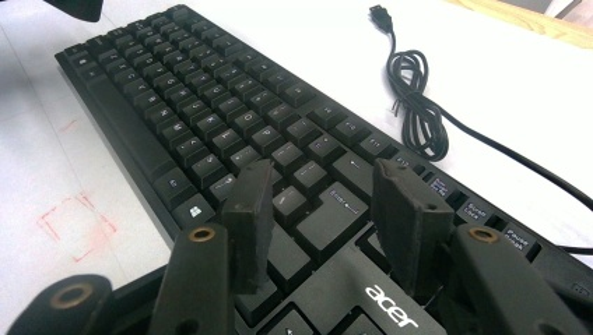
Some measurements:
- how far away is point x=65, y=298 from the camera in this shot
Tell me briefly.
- Depth: 0.055 m.
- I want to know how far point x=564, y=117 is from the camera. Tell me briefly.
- 0.215 m from the camera.
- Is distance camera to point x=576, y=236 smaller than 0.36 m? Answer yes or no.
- yes
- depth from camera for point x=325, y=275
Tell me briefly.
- It's 0.130 m away.
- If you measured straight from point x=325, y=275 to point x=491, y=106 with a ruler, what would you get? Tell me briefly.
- About 0.186 m.
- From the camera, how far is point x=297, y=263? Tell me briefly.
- About 0.131 m.
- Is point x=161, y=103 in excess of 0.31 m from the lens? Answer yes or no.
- no
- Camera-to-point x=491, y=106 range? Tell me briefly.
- I'd say 0.224 m.
